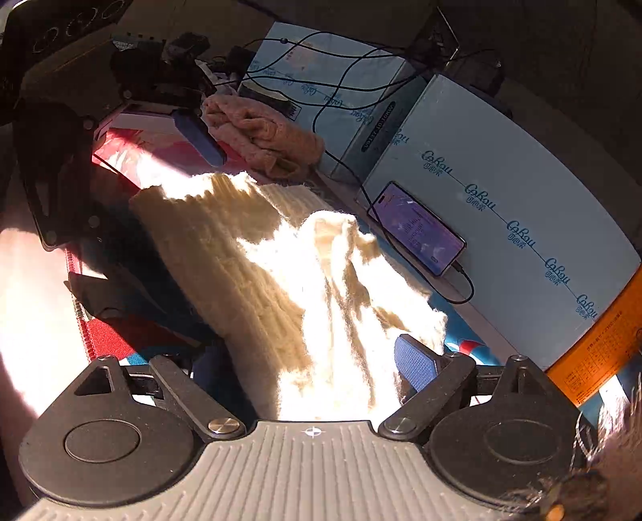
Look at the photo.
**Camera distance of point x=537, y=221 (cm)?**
~34.1 cm.

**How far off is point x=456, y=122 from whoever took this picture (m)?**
~0.377 m.

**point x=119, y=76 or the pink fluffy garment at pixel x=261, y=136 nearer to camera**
Point x=119, y=76.

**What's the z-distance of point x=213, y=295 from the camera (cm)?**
~16.2 cm.

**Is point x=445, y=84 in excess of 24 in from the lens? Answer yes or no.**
No.

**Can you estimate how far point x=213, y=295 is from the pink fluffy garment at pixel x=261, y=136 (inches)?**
~10.3 in.

